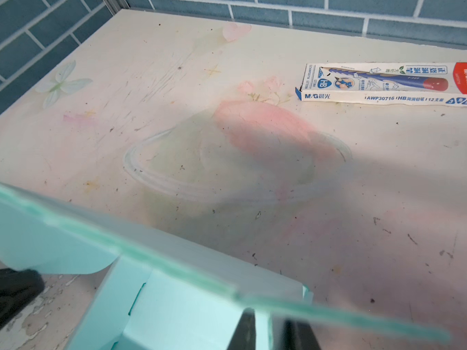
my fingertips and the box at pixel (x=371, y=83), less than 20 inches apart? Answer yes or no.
yes
